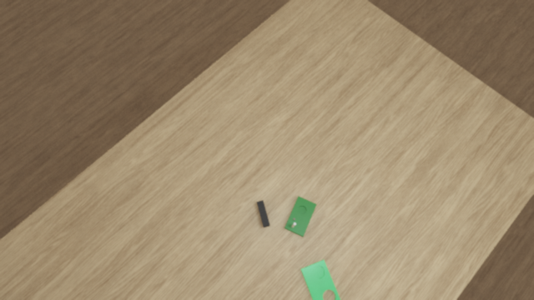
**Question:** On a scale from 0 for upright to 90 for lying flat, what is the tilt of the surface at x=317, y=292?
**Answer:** 90 deg

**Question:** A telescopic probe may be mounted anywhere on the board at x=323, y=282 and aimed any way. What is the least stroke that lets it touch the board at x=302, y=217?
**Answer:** 2.5in

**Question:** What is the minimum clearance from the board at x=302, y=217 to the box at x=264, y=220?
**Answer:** 1.4in

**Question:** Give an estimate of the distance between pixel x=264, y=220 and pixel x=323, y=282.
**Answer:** 7.4in

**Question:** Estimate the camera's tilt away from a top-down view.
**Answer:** 19 deg

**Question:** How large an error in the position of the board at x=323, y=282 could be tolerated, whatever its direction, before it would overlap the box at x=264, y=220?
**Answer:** 4.7in

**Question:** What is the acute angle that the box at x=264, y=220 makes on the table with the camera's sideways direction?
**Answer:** 74 deg

